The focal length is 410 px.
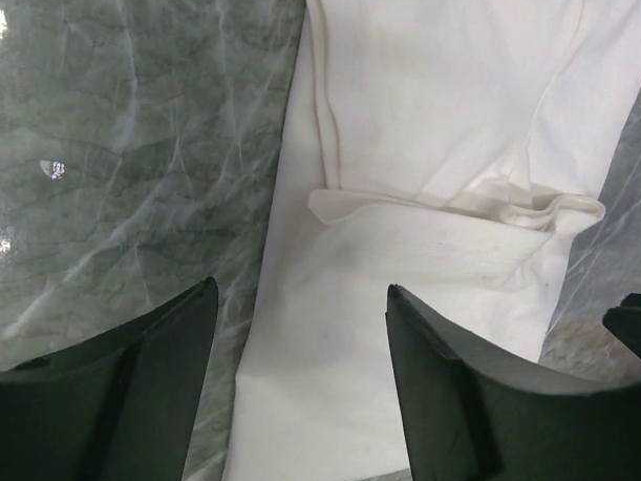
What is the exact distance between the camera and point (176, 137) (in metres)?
0.155

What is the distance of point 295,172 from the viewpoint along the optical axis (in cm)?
18.4

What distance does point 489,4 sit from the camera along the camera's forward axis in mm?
192

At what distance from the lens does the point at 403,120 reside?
7.67 inches

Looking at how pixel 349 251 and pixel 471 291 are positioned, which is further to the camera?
pixel 471 291

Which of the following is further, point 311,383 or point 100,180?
point 311,383

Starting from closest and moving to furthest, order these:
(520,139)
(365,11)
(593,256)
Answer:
(365,11), (520,139), (593,256)

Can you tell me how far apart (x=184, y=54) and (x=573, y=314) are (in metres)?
0.384

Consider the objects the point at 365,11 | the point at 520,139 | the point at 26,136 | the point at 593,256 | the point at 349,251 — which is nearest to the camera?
the point at 26,136

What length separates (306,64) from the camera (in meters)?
0.169

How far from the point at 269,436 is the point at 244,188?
13.7cm

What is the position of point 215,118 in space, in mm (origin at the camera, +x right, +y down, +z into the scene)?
(-41, -48, 160)

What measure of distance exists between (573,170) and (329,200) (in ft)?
0.595

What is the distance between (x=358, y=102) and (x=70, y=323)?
0.497 ft

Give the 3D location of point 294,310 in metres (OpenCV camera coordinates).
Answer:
(-0.013, 0.035, 0.204)

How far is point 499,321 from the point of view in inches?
10.52

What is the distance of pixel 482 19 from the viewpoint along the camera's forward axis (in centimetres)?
19.3

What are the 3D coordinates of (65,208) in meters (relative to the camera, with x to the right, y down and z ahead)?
(-0.091, -0.011, 0.146)

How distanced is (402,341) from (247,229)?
0.294 ft

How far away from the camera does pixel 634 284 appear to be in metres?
0.413

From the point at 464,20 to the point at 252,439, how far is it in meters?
0.236

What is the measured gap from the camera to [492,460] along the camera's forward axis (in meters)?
0.063
